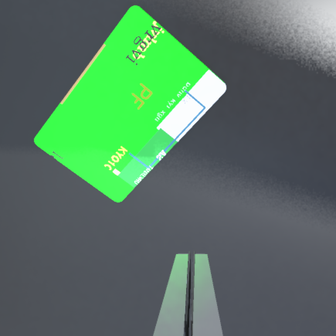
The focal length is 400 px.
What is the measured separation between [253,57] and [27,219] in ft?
0.493

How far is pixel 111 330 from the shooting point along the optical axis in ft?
0.871

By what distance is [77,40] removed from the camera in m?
0.179

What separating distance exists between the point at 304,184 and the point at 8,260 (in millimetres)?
177

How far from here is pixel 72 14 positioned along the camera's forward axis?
0.174 metres

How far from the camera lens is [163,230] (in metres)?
0.222

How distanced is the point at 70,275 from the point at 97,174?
0.246 ft

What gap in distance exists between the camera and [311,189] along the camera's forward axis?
7.84 inches

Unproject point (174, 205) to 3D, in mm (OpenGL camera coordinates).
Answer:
(3, -20, -214)

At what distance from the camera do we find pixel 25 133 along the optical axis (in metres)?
0.204

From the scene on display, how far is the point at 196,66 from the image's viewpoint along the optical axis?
0.177 metres

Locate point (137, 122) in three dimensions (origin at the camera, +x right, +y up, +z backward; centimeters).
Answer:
(-1.4, 2.2, -19.3)

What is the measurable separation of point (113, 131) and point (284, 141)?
0.083 metres

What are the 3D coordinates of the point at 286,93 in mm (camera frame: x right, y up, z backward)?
(54, 34, -178)

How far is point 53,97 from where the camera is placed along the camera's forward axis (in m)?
0.193

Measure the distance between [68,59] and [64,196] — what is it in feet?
0.243

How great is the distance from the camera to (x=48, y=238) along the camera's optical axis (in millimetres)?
235
